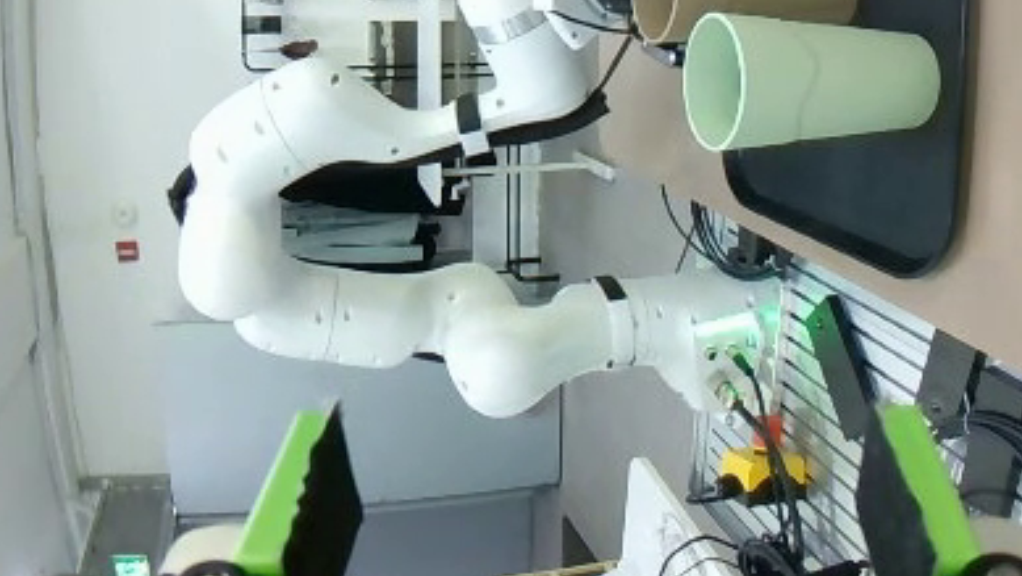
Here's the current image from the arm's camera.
Is the claim 'the cup at 768,80 is not on the left side of the photo' correct? -> yes
If the robot was trying to centre the cup at 768,80, did its aim overshoot to the left? -> yes
